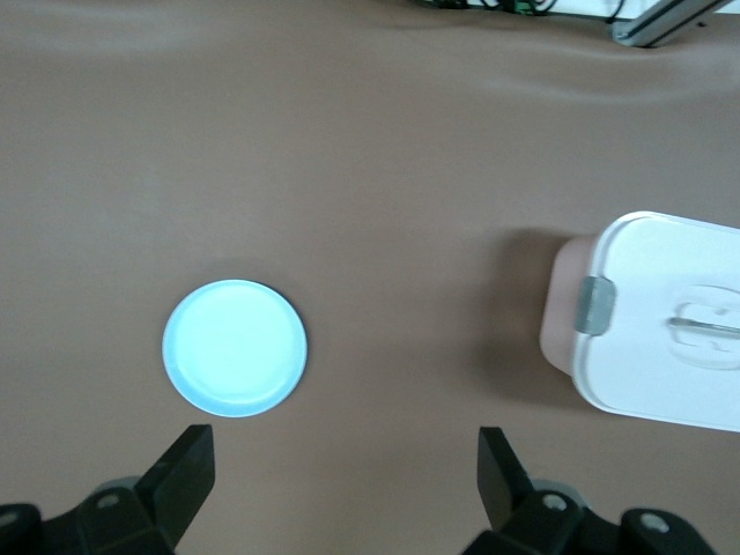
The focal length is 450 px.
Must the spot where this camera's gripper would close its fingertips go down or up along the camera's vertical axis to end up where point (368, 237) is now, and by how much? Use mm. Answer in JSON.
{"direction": "up", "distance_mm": 125}

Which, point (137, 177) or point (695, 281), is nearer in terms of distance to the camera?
point (695, 281)

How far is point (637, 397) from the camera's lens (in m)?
0.518

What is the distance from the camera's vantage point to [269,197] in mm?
608

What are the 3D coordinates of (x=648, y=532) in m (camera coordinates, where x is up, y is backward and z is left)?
(-0.052, -0.093, -0.057)

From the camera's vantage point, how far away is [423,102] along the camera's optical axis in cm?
62.4

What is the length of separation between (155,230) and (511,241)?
49.4 cm

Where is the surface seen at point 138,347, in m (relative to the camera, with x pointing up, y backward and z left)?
(-0.088, -0.600, 0.317)

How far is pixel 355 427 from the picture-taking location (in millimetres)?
640

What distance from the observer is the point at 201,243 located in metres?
0.602

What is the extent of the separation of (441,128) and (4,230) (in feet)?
1.948

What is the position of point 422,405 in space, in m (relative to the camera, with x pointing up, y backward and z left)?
(-0.178, -0.649, -0.071)

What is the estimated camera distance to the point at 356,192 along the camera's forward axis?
62.1 cm

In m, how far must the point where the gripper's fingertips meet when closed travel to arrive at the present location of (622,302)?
0.454

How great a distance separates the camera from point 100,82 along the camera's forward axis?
576 millimetres

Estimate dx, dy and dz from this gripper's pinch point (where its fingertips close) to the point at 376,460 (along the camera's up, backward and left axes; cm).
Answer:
(-19.6, -48.2, -1.4)

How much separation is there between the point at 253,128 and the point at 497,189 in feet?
1.148

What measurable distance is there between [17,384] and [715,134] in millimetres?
1056

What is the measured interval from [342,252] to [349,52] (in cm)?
27.3

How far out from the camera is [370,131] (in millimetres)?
618

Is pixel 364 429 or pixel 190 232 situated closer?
pixel 190 232

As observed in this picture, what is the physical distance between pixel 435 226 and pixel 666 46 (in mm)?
440

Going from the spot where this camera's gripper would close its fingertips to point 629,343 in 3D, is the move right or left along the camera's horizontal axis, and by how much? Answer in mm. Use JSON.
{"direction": "right", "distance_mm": 305}

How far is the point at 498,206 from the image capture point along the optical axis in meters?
0.645

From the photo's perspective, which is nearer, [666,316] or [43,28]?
[666,316]
